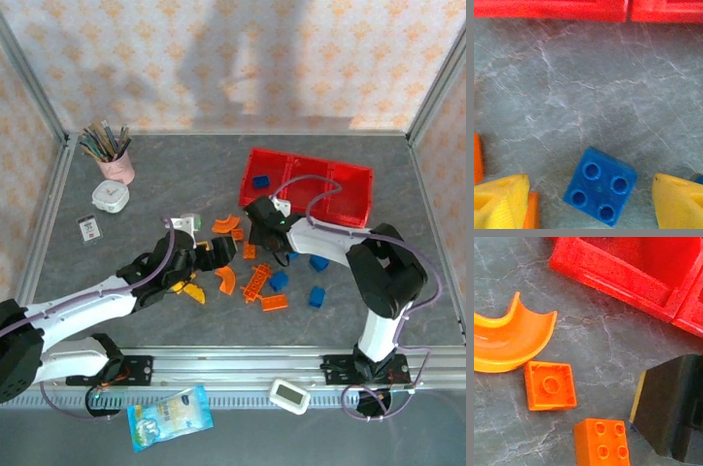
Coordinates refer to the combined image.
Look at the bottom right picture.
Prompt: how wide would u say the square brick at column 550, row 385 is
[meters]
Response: Best guess: 0.03 meters.

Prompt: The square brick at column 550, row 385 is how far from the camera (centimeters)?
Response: Roughly 24 centimeters from the viewpoint.

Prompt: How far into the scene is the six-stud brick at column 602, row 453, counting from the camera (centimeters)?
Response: Close to 23 centimeters.

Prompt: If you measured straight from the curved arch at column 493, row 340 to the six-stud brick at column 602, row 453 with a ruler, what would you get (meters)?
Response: It comes to 0.10 meters.

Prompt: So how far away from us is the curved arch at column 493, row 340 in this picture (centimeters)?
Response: Close to 23 centimeters.

